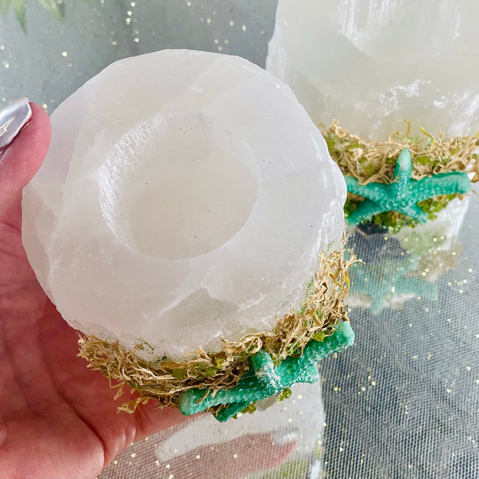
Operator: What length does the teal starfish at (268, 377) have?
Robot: 4.7 centimeters
